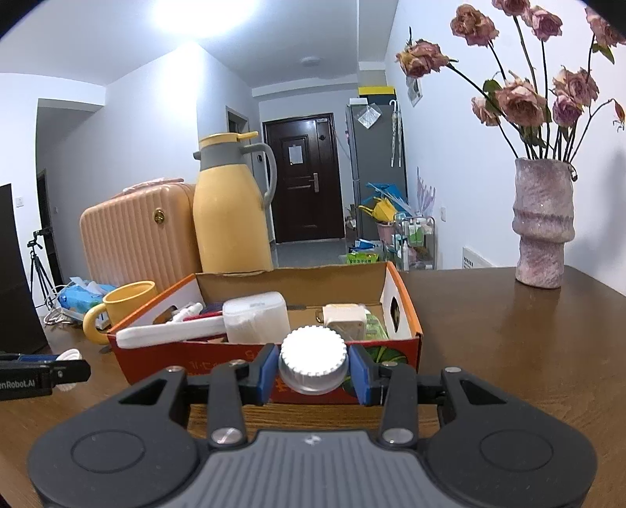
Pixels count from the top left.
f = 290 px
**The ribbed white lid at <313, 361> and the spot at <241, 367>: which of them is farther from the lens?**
That would be the ribbed white lid at <313, 361>.

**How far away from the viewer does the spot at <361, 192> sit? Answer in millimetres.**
The depth is 2897 mm.

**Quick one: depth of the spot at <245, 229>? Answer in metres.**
Around 0.502 m.

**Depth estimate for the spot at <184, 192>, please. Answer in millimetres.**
Roughly 506 mm from the viewpoint.

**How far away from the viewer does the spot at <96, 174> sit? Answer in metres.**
The depth is 2.620 m.

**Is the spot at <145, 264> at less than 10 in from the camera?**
no

